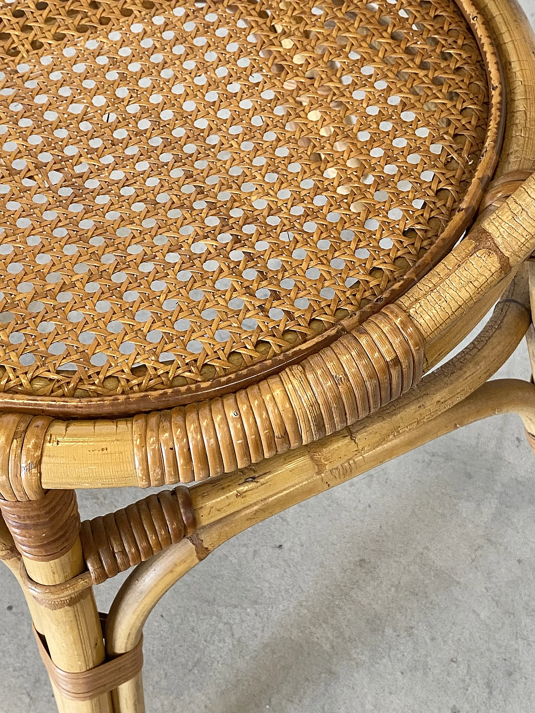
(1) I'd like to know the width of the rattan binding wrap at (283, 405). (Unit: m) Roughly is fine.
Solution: about 0.03 metres
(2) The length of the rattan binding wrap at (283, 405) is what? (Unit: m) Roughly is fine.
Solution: about 0.13 metres
